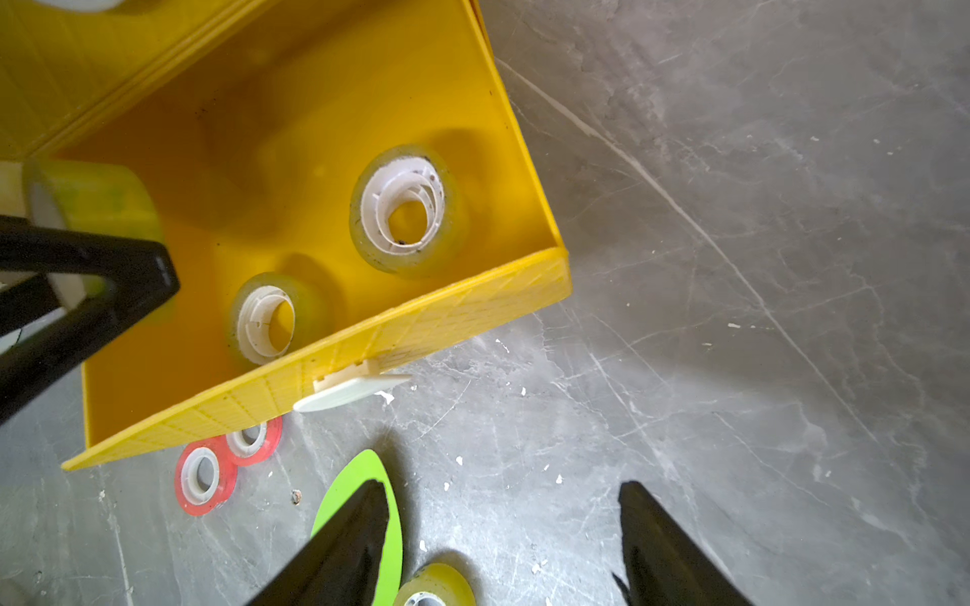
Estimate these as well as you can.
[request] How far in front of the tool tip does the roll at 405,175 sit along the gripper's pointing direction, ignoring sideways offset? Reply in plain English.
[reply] The forward distance from the fingertips along the gripper's pointing direction to the roll at 405,175 is 3.6 in.
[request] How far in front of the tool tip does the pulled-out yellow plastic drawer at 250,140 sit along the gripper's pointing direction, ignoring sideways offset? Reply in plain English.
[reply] The forward distance from the fingertips along the gripper's pointing direction to the pulled-out yellow plastic drawer at 250,140 is 6.1 in.
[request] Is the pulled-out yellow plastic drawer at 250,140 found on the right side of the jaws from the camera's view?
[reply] nope
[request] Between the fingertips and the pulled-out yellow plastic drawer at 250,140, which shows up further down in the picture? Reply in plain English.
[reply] In the picture, the fingertips appear further down.
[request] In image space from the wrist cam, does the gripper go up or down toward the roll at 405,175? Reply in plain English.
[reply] To aim directly at the roll at 405,175, the end effector must shift, in its own camera frame, up.
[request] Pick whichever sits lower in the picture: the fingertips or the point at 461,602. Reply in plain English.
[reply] In the picture, the point at 461,602 appears lower than the fingertips.
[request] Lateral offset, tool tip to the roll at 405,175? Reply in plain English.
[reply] The side offset from the fingertips to the roll at 405,175 works out to 1.5 in left.
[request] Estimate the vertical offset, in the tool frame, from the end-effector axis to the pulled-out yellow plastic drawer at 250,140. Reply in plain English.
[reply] Seen from the wrist camera, the pulled-out yellow plastic drawer at 250,140 sits off the gripper axis vertically, at 3.1 in up.
